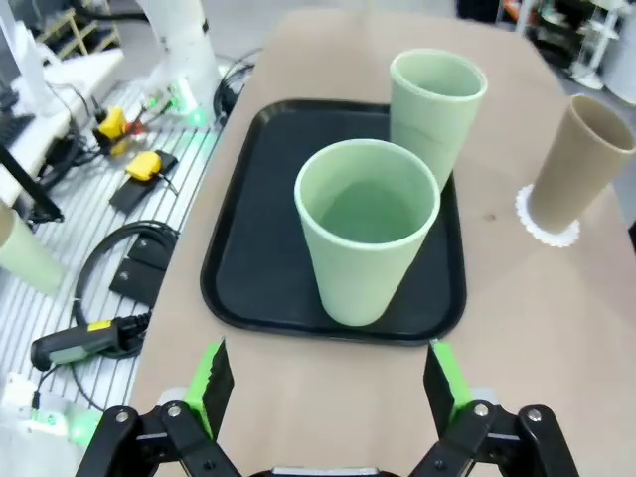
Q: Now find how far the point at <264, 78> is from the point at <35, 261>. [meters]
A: 0.493
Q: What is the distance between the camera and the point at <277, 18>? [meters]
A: 2.569
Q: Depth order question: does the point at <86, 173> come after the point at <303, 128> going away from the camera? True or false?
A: true
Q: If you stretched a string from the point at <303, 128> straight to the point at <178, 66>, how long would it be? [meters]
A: 0.370
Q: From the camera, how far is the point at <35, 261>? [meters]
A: 0.454
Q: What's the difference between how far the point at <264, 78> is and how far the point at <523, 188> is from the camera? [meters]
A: 0.142
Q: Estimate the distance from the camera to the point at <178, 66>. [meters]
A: 0.626
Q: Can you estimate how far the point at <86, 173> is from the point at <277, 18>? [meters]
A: 2.604
